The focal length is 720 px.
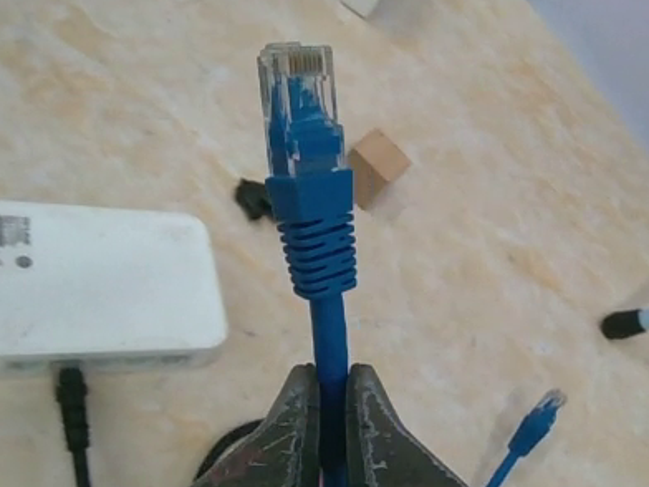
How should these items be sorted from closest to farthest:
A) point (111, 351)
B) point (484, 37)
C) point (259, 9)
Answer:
point (111, 351) → point (259, 9) → point (484, 37)

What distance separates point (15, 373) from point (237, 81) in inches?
8.86

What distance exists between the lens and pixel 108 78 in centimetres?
39.2

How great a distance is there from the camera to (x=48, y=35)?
1.274ft

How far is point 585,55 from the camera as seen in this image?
70.1cm

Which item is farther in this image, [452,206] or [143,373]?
[452,206]

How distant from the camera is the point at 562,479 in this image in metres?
0.39

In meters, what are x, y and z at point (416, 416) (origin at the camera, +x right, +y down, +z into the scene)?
(0.048, 0.091, 0.369)

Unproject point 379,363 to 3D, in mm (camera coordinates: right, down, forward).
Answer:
(30, 64, 375)

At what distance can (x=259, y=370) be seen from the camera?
13.41 inches

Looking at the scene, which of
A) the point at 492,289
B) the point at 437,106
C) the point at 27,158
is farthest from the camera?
the point at 437,106

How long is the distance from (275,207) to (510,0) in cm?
62.8

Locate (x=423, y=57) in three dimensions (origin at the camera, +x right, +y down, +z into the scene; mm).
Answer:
(76, -142, 553)

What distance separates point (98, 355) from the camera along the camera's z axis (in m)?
0.28

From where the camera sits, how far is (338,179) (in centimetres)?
12.3

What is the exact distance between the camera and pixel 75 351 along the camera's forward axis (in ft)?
0.92

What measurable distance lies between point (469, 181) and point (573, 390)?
6.21 inches

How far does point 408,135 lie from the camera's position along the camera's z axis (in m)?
0.49

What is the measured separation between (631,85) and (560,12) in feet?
0.33

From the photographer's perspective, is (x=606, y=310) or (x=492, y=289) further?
(x=606, y=310)

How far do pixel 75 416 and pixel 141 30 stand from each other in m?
0.24

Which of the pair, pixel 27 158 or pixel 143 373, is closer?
pixel 143 373

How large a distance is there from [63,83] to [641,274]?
428mm
